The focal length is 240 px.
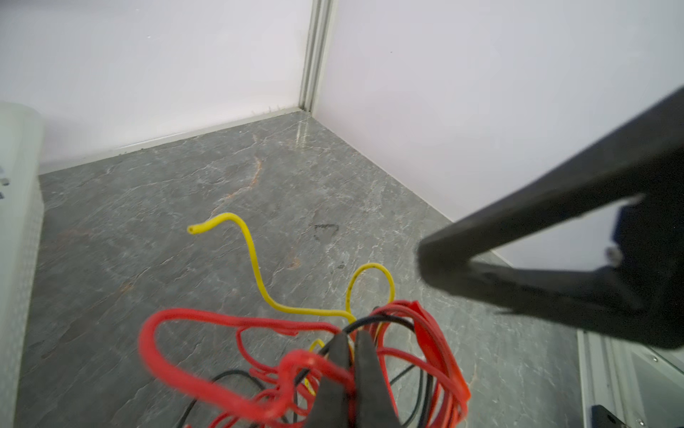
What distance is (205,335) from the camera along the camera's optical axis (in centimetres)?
24.8

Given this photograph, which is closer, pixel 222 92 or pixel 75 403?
pixel 75 403

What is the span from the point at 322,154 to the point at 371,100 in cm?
17.5

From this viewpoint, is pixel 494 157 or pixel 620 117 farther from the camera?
pixel 494 157

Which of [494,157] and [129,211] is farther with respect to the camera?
[494,157]

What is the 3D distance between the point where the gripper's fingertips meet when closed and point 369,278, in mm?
262

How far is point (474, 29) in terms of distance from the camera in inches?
16.03

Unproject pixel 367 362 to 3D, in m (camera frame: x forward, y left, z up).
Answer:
(0.075, -0.007, -0.044)

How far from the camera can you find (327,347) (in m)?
0.090

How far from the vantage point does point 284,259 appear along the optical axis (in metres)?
0.330

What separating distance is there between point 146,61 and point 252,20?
19.5 cm

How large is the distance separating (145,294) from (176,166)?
0.204m

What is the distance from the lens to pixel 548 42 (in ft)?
1.191

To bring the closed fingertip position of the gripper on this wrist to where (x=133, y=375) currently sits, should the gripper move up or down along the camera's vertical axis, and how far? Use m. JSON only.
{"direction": "down", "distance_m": 0.086}

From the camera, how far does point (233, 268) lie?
0.991 feet

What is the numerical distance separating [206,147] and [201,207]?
0.139 metres

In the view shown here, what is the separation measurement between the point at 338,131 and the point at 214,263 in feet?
1.523

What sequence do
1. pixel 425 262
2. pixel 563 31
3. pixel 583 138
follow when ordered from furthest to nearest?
pixel 583 138, pixel 563 31, pixel 425 262

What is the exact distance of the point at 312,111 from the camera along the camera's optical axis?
673mm

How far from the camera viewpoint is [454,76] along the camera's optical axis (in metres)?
0.450

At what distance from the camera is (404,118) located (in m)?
0.535

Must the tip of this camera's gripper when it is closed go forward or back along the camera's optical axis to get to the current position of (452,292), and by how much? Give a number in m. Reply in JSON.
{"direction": "back", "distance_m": 0.019}

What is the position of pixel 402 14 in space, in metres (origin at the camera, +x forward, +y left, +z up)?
(0.459, -0.107, 0.352)

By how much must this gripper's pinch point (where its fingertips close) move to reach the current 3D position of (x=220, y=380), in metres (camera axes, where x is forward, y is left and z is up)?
(0.135, 0.120, -0.101)

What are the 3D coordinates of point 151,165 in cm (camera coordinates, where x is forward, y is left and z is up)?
(36.8, 30.0, 6.5)

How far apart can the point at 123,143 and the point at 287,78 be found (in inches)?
14.08

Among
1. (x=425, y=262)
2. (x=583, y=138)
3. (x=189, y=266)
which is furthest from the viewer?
(x=583, y=138)
